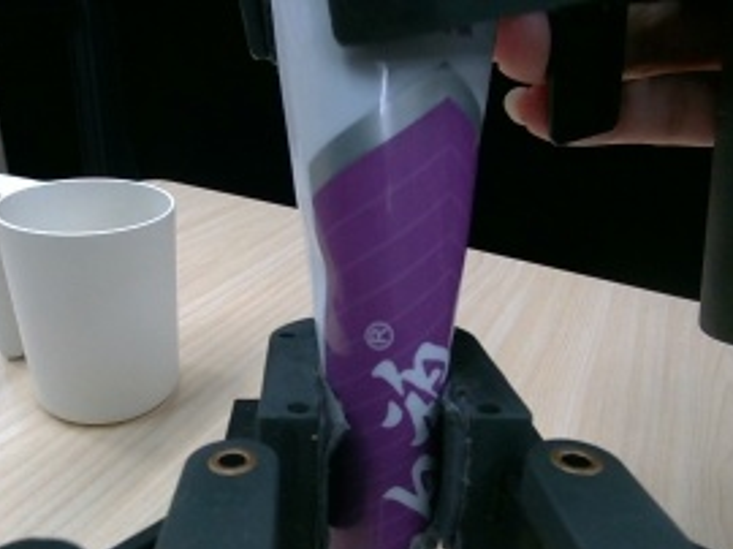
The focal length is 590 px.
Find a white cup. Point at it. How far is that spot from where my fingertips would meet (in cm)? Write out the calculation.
Where the fingertips would meet: pixel (370, 365), depth ≈ 11.4 cm
White cup: pixel (115, 330), depth ≈ 25.2 cm
Forward = object depth - fingertip depth = 25.2 - 11.4 = 13.8 cm
Right of the fingertips ≈ -9.7 cm
Down from the fingertips ≈ -0.6 cm
Distance = √(forward² + right² + down²) = √(13.8² + (-9.7)² + (-0.6)²) = 16.9 cm
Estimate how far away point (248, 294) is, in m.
0.404
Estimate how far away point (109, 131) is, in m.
1.286
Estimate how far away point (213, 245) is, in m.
0.477
